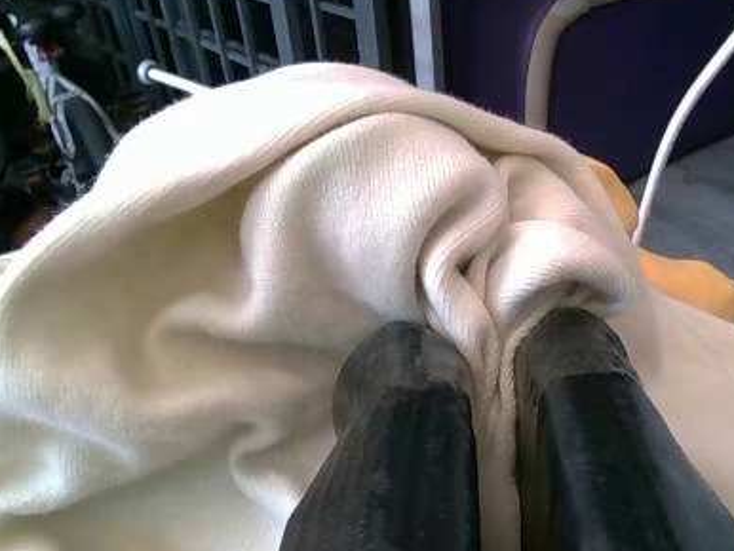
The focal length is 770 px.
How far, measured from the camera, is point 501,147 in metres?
0.107

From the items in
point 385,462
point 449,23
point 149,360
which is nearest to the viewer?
point 385,462

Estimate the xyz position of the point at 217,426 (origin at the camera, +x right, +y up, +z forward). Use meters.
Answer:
(-0.018, -0.019, 0.096)

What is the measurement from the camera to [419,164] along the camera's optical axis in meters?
0.088

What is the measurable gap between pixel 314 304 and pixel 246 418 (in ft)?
0.058

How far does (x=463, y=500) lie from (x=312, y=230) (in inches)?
1.44

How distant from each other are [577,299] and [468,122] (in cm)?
2.8

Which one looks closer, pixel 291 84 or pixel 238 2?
pixel 291 84

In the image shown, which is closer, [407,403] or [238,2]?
[407,403]

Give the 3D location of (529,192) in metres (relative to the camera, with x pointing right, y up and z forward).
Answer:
(0.022, 0.011, 0.104)

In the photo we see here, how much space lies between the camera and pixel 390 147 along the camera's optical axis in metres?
0.088

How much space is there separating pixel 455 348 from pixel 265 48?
1.405m

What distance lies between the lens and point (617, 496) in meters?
0.062

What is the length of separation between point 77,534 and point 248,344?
1.33 inches

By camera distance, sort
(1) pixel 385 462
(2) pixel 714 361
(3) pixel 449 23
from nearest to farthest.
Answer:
(1) pixel 385 462 → (2) pixel 714 361 → (3) pixel 449 23

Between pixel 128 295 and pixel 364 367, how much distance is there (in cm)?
2.8

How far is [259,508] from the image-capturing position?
3.96 inches

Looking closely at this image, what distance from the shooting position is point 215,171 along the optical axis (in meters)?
0.084

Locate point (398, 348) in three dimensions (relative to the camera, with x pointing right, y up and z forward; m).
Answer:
(0.004, -0.008, 0.084)

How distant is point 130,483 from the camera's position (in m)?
0.100

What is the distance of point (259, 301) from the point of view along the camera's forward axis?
0.295 feet

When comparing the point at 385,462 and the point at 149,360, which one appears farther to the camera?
the point at 149,360

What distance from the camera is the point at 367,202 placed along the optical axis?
3.40 inches
